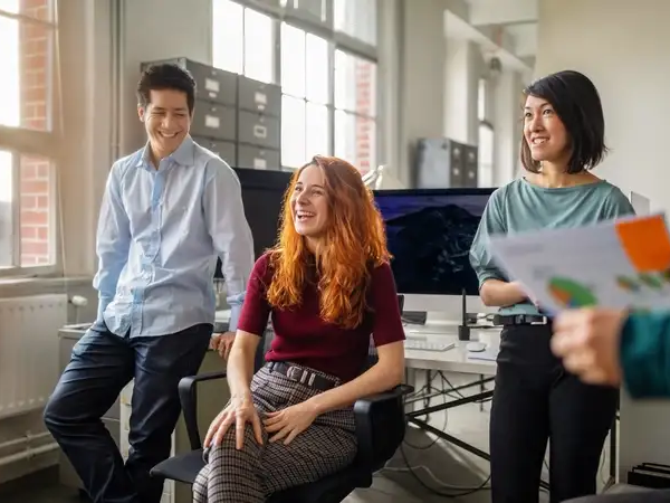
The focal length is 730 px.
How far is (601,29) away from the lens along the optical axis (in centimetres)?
438

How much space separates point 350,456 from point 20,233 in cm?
208

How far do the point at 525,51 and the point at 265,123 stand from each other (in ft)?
19.7

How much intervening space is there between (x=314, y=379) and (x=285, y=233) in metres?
0.40

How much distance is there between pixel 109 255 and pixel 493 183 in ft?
25.8

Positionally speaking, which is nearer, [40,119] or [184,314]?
[184,314]

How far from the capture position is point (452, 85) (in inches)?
319

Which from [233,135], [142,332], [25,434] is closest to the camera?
[142,332]

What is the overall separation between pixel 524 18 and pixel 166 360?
648cm

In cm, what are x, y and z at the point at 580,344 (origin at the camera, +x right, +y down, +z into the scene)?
(24, 9, 72)

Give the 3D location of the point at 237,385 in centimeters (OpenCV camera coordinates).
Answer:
(-24, 33, 181)

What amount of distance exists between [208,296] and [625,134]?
302 cm

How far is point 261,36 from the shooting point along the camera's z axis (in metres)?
4.79

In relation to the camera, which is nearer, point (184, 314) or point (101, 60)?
point (184, 314)

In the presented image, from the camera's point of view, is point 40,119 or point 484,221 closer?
point 484,221

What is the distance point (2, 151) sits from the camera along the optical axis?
10.1ft

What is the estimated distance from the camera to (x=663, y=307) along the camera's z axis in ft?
2.60

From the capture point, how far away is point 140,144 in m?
3.59

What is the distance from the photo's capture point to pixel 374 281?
74.2 inches

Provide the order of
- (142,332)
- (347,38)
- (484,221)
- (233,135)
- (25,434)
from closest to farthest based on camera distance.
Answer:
(484,221) → (142,332) → (25,434) → (233,135) → (347,38)

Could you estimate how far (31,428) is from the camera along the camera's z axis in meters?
3.15

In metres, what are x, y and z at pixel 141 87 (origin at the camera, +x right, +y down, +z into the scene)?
(-0.58, -0.49, 2.23)

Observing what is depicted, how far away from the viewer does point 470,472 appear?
3.23 m
